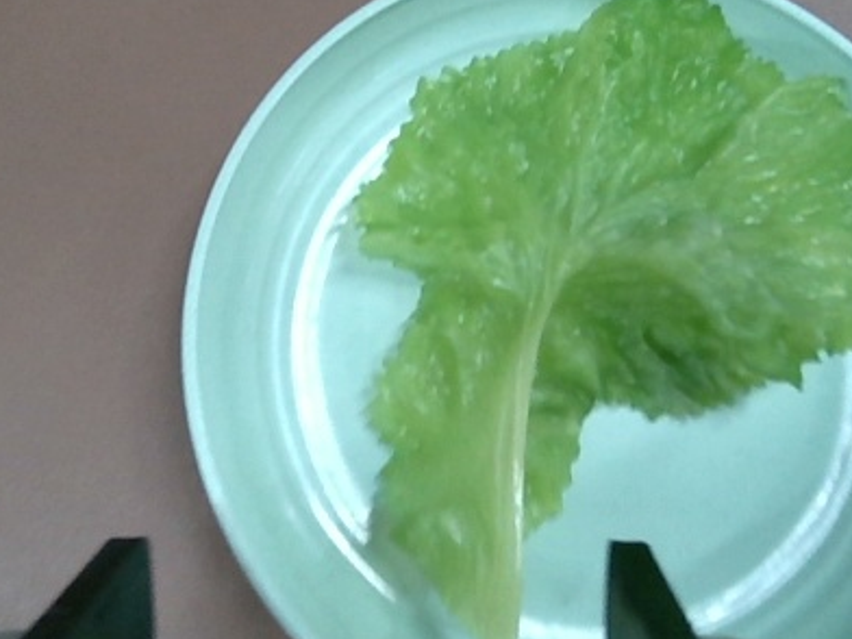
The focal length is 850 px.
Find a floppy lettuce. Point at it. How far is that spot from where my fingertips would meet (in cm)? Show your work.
Where the fingertips would meet: pixel (377, 595), depth ~ 16.4 cm
Floppy lettuce: pixel (637, 218), depth ~ 20.3 cm
Ahead = object depth - fingertip depth = 20.3 - 16.4 = 3.9 cm
Right of the fingertips ~ 6.0 cm
Down from the fingertips ~ -7.6 cm
Total distance = sqrt(ahead**2 + right**2 + down**2) = sqrt(3.9**2 + 6.0**2 + (-7.6)**2) = 10.4 cm
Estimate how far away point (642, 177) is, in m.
0.209
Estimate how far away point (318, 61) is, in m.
0.204
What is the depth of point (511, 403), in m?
0.189
